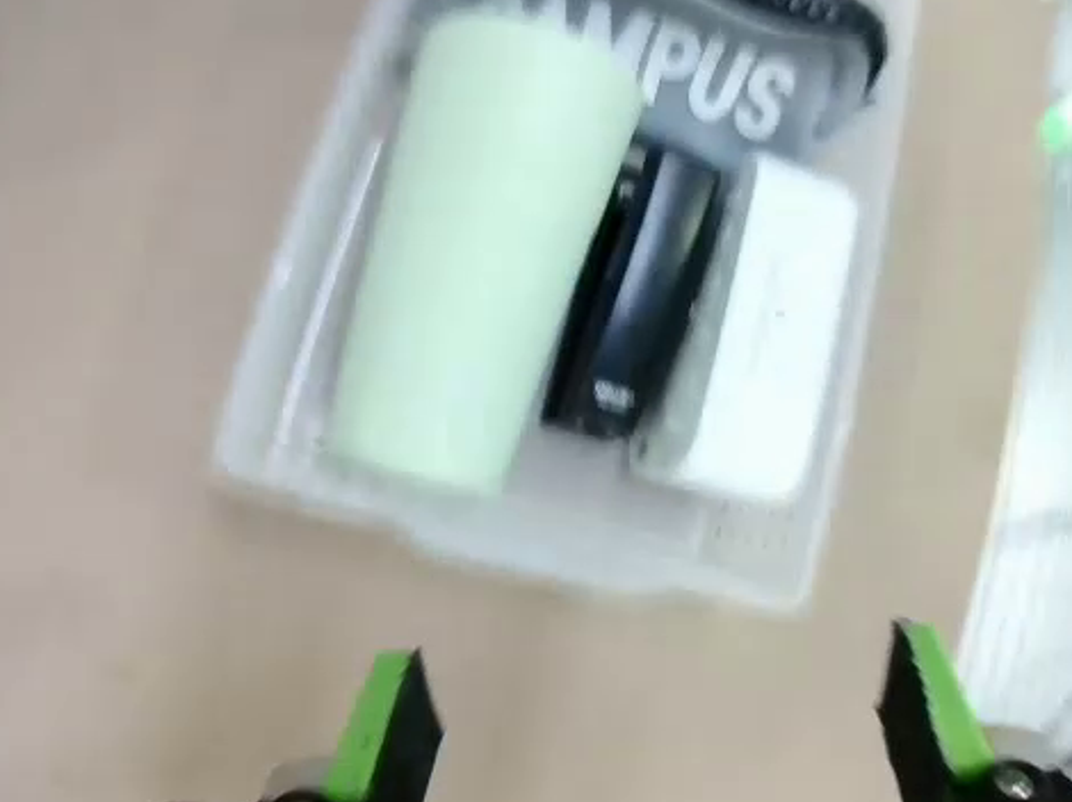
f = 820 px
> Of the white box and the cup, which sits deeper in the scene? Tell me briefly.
The white box is more distant.
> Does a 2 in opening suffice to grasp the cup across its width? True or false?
False
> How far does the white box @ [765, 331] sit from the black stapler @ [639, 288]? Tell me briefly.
Roughly 2.0 in in a straight line.
